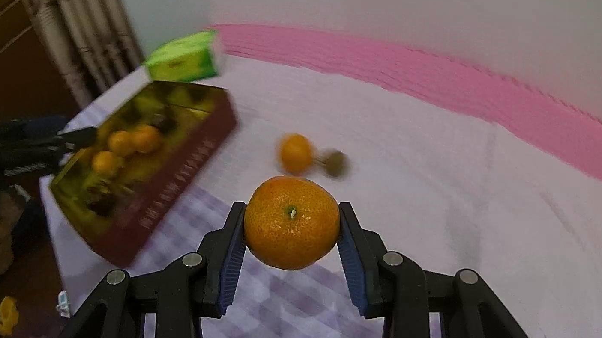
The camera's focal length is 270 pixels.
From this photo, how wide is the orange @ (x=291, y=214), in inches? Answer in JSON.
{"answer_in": 1.5}
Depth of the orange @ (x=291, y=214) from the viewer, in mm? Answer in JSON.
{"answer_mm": 96}
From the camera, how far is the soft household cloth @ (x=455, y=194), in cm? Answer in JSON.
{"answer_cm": 21.0}
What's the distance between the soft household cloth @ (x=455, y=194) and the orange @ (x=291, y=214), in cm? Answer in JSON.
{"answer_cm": 19.3}
